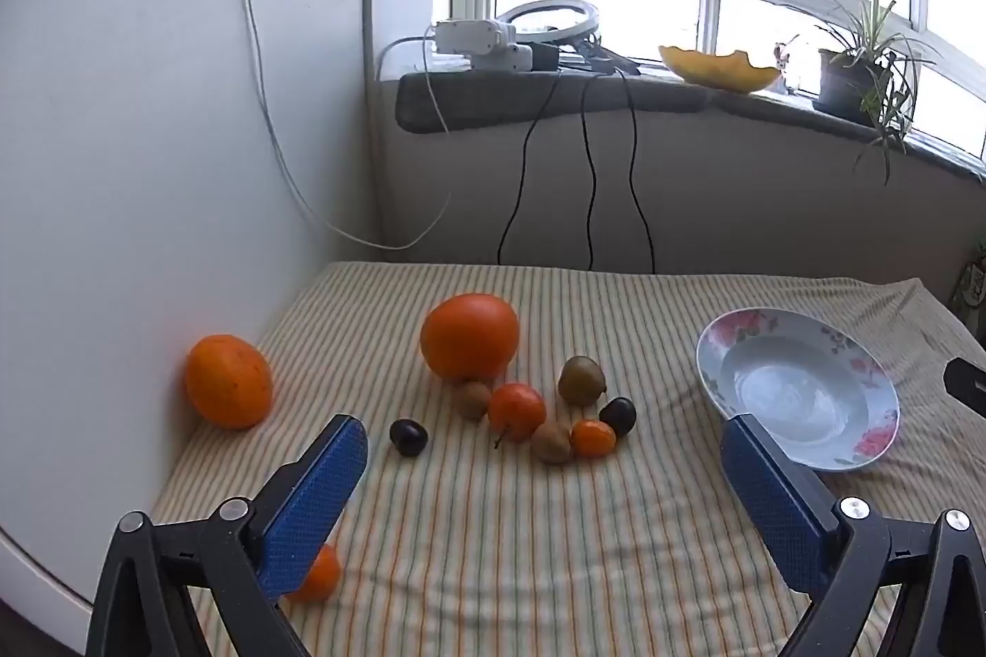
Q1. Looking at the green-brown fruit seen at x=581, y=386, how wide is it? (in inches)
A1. 1.3 inches

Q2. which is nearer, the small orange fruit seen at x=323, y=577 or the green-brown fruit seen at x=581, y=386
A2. the small orange fruit

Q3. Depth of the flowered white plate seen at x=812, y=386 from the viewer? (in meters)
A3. 0.297 meters

